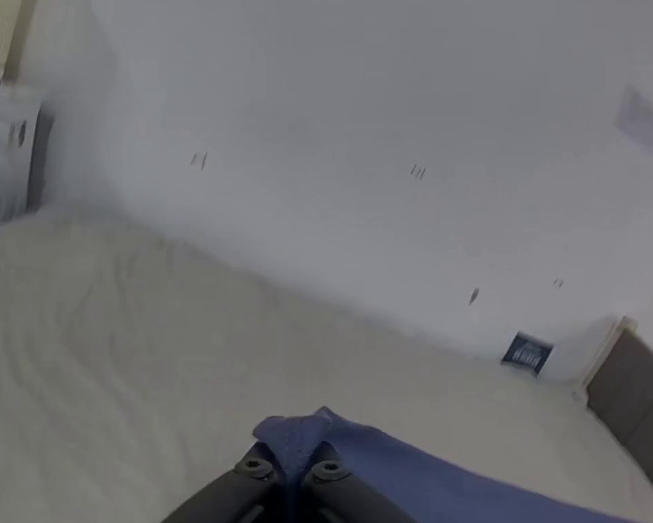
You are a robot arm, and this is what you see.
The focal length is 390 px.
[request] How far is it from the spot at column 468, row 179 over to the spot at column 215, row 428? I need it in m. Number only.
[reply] 0.973
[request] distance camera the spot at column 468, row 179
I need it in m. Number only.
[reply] 1.124
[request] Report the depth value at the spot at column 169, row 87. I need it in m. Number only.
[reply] 1.094
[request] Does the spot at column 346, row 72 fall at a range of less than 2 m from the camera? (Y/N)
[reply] Y.
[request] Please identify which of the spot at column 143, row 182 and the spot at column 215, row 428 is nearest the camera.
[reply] spot at column 215, row 428
